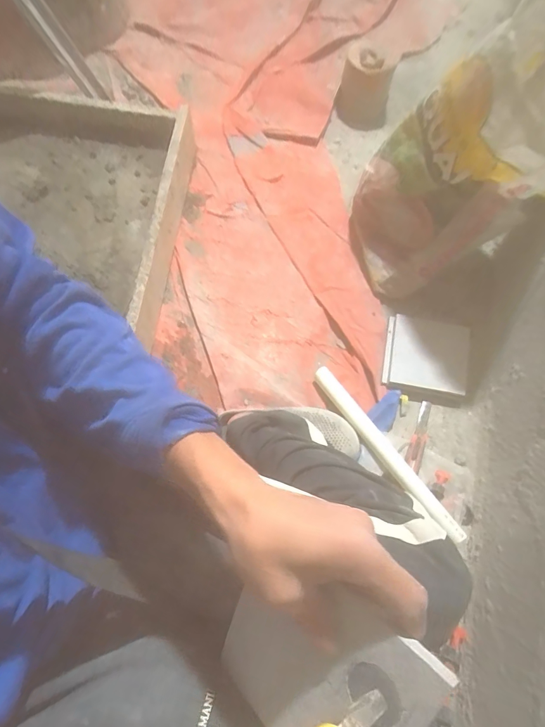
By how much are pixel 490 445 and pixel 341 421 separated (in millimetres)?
275

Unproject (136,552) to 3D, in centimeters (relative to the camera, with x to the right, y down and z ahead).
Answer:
(-11.8, 16.7, 30.6)

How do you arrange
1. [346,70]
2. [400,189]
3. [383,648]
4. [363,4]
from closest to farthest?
[383,648]
[400,189]
[346,70]
[363,4]

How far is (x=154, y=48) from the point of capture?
120.6cm

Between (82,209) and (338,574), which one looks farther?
(82,209)

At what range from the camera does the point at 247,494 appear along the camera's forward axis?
22.6 cm

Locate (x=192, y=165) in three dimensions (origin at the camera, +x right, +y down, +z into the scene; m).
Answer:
(-0.187, -0.426, 1.025)

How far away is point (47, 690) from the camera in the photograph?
271 mm

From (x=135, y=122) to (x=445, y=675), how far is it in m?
1.124

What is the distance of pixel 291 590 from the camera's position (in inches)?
7.70

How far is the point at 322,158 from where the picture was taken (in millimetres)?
1079

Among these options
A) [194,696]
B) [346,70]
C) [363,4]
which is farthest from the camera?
[363,4]

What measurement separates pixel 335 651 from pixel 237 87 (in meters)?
1.247

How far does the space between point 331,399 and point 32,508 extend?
57.3 centimetres

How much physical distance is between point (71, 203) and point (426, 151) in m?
0.718

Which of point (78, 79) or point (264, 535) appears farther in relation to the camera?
point (78, 79)

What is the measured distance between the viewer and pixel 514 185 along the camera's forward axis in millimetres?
708

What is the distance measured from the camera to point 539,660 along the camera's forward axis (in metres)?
0.428

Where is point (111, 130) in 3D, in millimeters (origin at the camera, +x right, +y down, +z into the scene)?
(-361, -486, 1000)

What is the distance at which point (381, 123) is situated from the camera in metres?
1.149

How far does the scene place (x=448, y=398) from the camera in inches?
30.96

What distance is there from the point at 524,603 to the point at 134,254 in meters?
0.928

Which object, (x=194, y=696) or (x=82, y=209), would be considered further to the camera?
(x=82, y=209)
